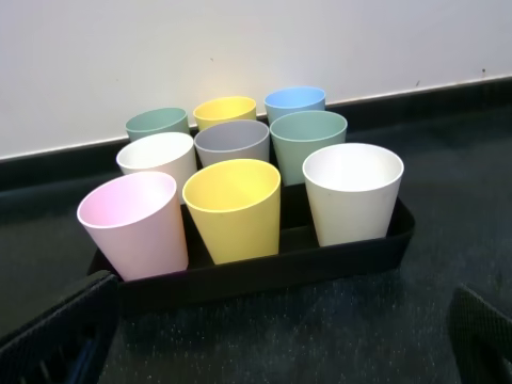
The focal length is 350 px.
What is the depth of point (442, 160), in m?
0.42
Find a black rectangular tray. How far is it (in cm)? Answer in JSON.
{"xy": [307, 262], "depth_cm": 26.8}
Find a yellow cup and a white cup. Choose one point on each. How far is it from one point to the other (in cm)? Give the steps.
Yellow cup: at (232, 191), depth ≈ 29.4 cm
White cup: at (352, 170), depth ≈ 29.0 cm
Difference in the image plane ≈ 10.3 cm
Depth difference = 29.4 - 29.0 = 0.4 cm
Distance = √(difference in the image plane² + depth difference²) = √(10.3² + 0.4²) = 10.3 cm
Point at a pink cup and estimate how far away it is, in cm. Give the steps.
Pixel: (129, 211)
Opposite edges: (122, 176), (142, 278)
Span in the image = √((142 - 122)² + (278 - 176)²) = 104 px
Actual span ≈ 8.5 cm
Distance from the camera = focal length · actual span / span in the image = 350 · 8.5 / 104 = 28.6 cm
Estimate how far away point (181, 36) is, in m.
0.42
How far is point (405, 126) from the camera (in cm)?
51.4
